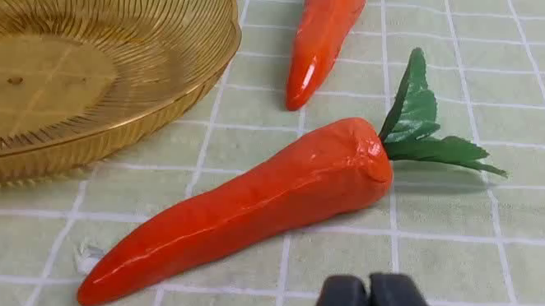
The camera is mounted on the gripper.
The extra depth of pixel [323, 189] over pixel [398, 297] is 22.3 cm.
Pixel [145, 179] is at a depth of 37.2 cm.
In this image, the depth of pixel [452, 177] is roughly 37.5 cm.
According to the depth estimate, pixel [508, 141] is 40.0 cm from the camera.
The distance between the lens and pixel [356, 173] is 32.8 cm.
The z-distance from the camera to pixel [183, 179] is 37.2 cm.
